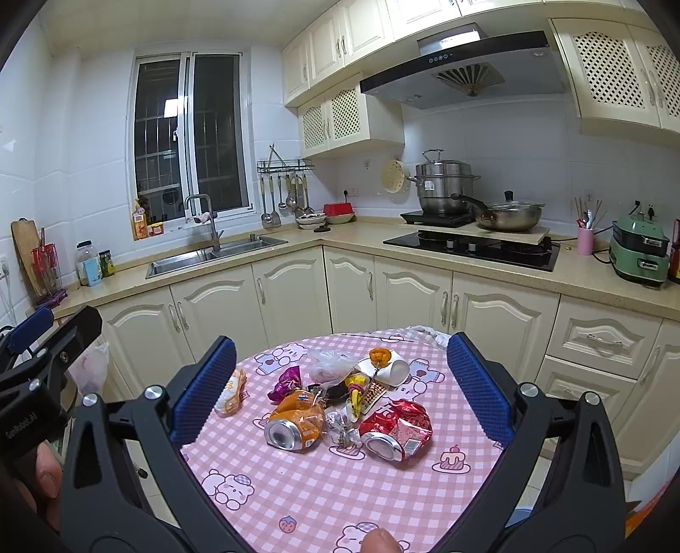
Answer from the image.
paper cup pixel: (389, 369)
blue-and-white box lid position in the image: Blue-and-white box lid not visible.
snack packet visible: Yes.
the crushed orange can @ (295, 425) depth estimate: 32.1 cm.
